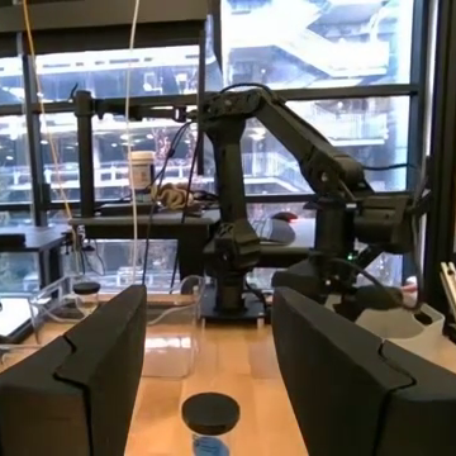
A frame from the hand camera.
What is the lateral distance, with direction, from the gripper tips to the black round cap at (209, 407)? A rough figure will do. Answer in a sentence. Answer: It comes to 2 cm right.
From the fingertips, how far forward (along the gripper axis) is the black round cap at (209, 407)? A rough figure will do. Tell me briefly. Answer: 17 cm in the pointing direction.
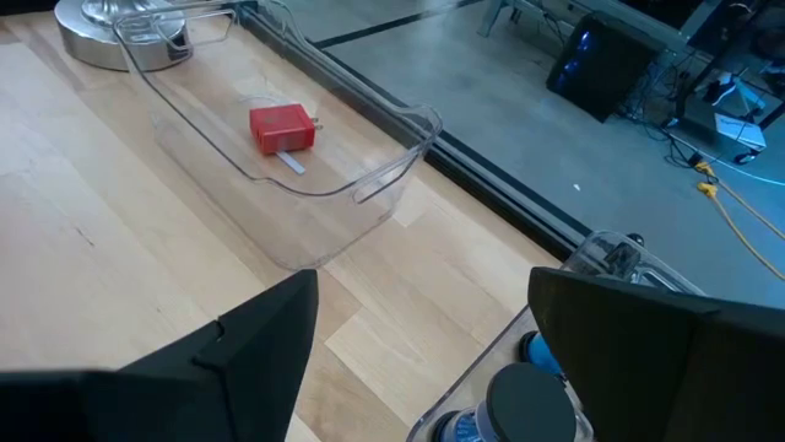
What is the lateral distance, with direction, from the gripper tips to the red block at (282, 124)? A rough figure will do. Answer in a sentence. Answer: It comes to 12 cm left.
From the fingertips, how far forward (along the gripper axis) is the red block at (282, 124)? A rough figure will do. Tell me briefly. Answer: 32 cm in the pointing direction.
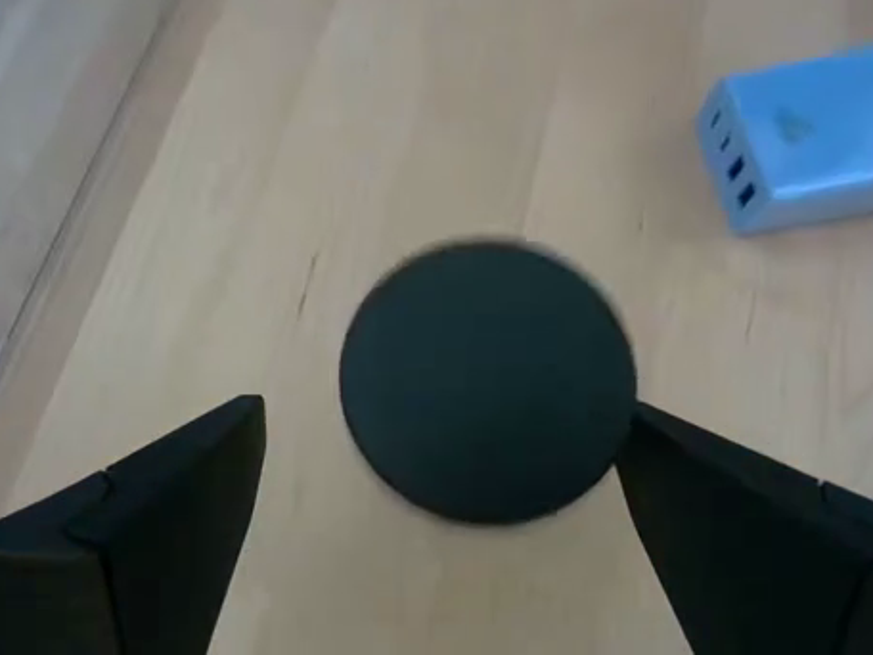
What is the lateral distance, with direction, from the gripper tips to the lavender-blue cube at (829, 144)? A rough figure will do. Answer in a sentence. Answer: It comes to 12 cm right.
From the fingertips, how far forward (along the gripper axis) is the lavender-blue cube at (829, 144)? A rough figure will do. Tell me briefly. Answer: 9 cm in the pointing direction.
